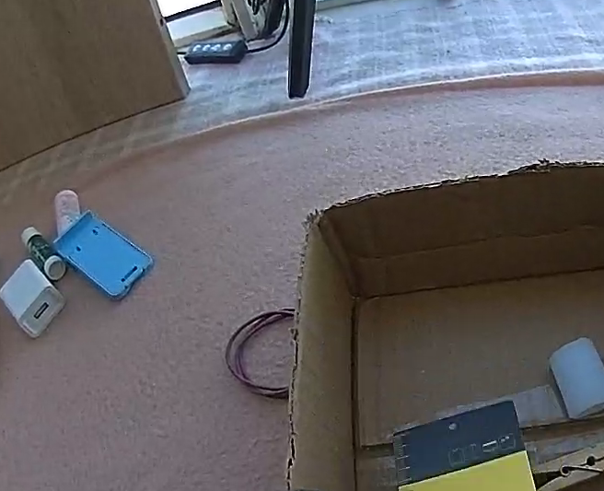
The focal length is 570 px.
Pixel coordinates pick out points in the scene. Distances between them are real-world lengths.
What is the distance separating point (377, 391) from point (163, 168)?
26.1cm

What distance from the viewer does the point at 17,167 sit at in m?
0.545

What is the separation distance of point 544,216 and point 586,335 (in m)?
0.057

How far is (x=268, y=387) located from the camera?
0.267m

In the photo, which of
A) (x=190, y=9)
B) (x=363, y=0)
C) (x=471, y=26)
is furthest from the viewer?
(x=190, y=9)

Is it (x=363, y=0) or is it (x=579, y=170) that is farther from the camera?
(x=363, y=0)

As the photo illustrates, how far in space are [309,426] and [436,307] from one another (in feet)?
0.325

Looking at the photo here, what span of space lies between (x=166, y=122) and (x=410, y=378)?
13.17 inches

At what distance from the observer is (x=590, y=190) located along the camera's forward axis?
0.726ft

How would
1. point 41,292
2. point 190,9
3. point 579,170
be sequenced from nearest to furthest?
point 579,170
point 41,292
point 190,9

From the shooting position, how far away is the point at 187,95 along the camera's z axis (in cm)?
49.9

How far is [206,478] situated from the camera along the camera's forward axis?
0.821 feet

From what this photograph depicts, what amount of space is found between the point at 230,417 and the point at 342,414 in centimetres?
6.6

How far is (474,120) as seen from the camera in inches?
13.88

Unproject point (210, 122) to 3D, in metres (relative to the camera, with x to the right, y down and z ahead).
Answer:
(-0.077, -0.100, 0.453)

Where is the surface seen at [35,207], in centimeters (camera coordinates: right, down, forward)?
(-23.9, -4.3, 46.8)

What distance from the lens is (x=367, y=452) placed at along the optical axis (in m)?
0.227

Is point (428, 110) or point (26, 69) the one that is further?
point (26, 69)

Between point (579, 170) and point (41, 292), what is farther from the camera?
point (41, 292)

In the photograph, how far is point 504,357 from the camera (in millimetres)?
234

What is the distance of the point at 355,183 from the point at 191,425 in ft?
0.554

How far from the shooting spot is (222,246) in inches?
13.63

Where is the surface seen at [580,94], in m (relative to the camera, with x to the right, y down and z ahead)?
(0.181, -0.110, 0.346)
